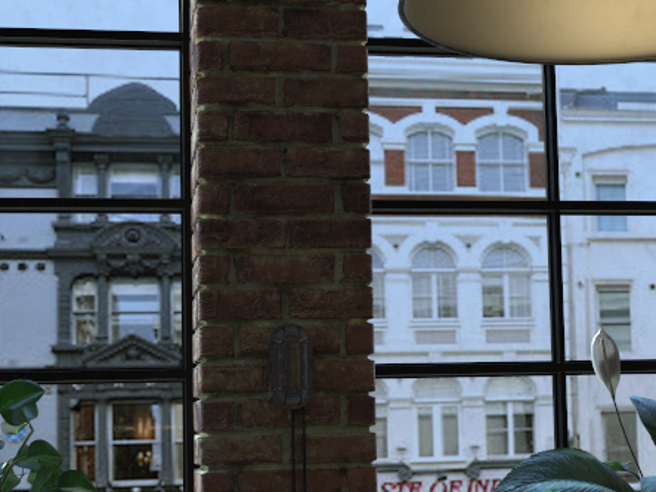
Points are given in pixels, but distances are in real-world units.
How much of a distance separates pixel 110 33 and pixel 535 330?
107 cm

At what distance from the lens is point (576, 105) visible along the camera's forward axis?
111 inches

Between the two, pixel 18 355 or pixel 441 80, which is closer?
pixel 18 355

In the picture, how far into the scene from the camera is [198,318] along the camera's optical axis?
2.37m

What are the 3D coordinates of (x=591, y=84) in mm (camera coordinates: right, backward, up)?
(571, -2826, 348)

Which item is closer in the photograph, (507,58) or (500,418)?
(507,58)

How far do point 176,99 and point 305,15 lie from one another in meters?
0.38

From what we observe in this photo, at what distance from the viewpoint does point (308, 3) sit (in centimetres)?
246

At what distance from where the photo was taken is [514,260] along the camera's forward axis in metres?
2.75

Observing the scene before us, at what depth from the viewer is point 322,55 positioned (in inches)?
96.2

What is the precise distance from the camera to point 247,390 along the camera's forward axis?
2.34 m

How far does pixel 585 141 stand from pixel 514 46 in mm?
1135

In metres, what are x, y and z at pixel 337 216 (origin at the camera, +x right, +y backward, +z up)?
(0.02, -2.42, 0.05)

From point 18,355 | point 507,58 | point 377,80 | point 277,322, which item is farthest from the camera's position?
point 377,80

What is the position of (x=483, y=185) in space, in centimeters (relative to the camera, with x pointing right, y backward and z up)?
(33, -276, 13)

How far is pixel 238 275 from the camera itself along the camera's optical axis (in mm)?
2365

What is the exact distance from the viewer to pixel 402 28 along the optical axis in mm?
2780

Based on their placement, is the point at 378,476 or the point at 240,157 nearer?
the point at 240,157

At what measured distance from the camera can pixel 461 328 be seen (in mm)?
2712

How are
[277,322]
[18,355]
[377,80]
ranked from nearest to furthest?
[277,322] → [18,355] → [377,80]

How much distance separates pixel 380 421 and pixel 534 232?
20.5 inches

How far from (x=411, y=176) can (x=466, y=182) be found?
0.12m

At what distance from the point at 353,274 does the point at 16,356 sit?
0.70 meters
